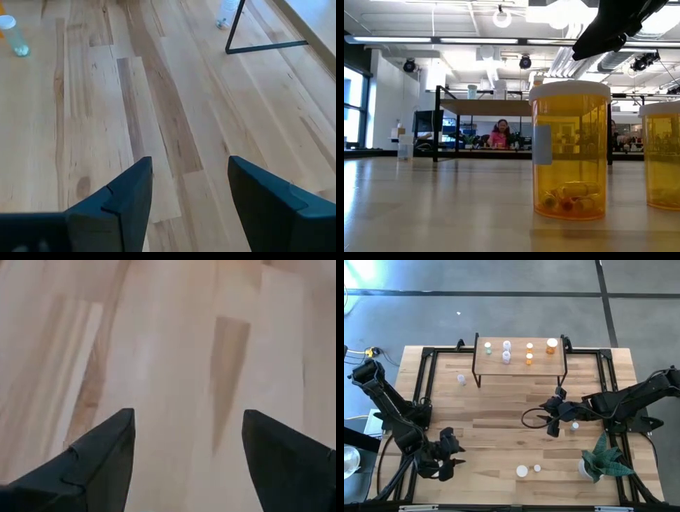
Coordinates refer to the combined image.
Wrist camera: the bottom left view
Question: Looking at this photo, what's the depth of the spot at pixel (181, 502)?
Answer: 8.7 inches.

Question: Looking at this photo, what's the depth of the spot at pixel (90, 263)?
Answer: 10.4 inches.

Question: Looking at this photo, what's the depth of the spot at pixel (93, 460)?
Answer: 2.7 inches.

Question: Looking at this photo, what's the depth of the spot at pixel (235, 506)?
Answer: 9.0 inches.

Question: Looking at this photo, what's the depth of the spot at pixel (253, 272)?
Answer: 11.8 inches.

Question: Looking at this photo, what's the depth of the spot at pixel (86, 463)?
Answer: 2.7 inches.

